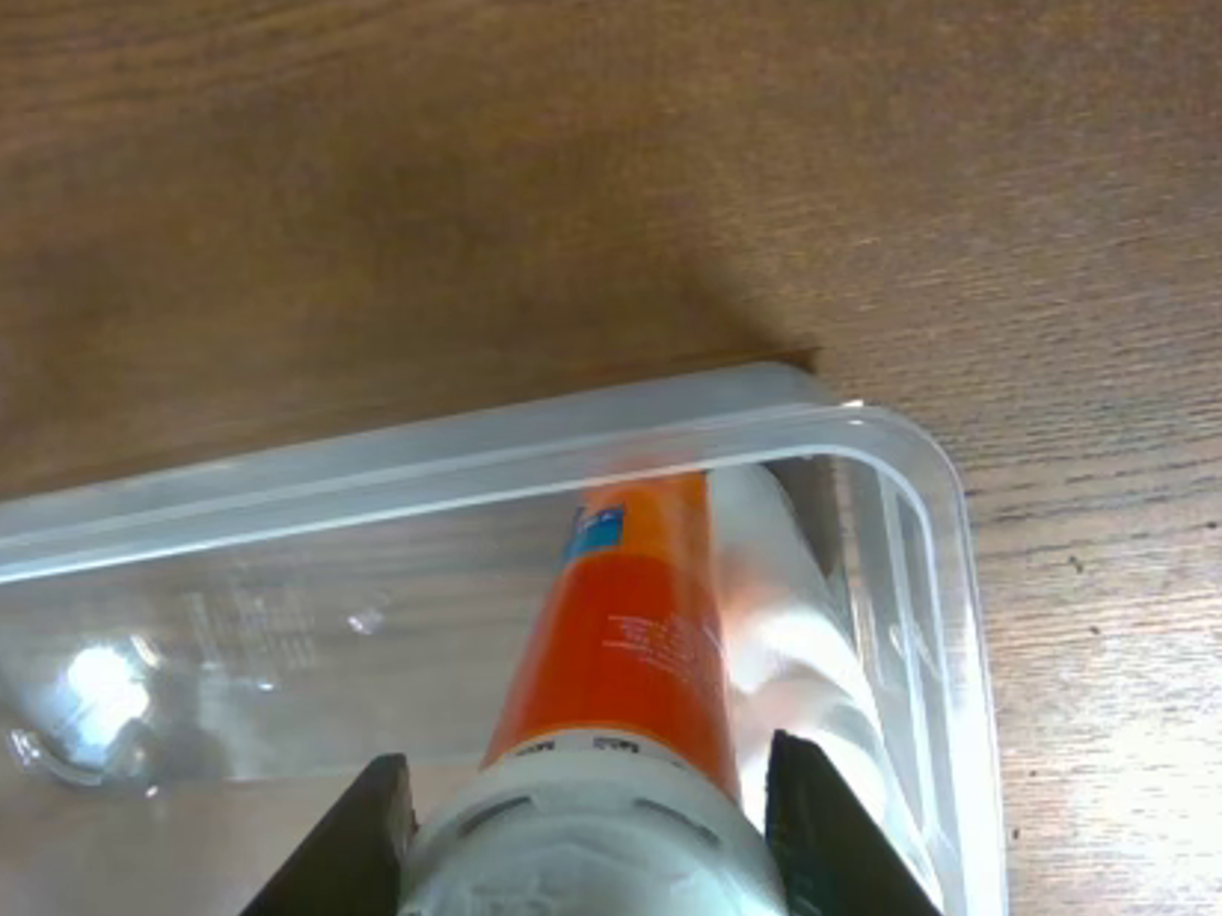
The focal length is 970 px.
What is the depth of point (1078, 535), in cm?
26.2
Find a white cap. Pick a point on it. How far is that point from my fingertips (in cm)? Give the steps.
Where the fingertips would meet: pixel (540, 807), depth ≈ 9.5 cm
White cap: pixel (588, 875), depth ≈ 7.3 cm
Forward = object depth − fingertip depth = 7.3 − 9.5 = -2.2 cm
Right of the fingertips ≈ 0.4 cm
Down from the fingertips ≈ -0.3 cm
Distance = √(forward² + right² + down²) = √((-2.2)² + 0.4² + (-0.3)²) = 2.3 cm
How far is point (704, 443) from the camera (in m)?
0.171
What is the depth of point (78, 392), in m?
0.294
